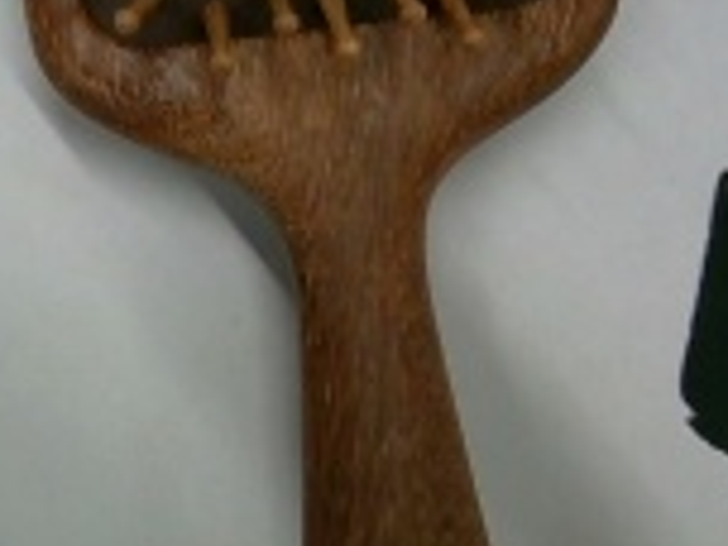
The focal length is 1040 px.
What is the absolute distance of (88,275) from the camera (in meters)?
0.144

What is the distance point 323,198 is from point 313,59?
0.019 meters

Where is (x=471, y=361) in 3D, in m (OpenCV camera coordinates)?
(0.014, 0.012, 0.150)

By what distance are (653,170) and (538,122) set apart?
0.056 ft

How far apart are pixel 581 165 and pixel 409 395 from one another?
1.79 inches

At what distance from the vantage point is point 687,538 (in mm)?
151

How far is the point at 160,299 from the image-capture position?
14.5cm

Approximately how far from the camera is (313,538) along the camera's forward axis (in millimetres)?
132

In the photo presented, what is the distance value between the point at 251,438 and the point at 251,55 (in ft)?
0.170

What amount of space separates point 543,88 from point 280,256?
4.2 centimetres

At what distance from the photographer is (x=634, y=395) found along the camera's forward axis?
0.500 feet

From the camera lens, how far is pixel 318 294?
0.135m

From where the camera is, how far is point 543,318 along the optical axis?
5.99 inches

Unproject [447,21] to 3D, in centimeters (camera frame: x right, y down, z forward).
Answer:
(1.1, -3.3, 14.0)

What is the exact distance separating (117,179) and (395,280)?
43 millimetres

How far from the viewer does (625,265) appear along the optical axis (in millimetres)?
155

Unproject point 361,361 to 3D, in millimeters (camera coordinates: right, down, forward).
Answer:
(-1, 11, 133)

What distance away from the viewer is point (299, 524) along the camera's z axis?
14.4 cm
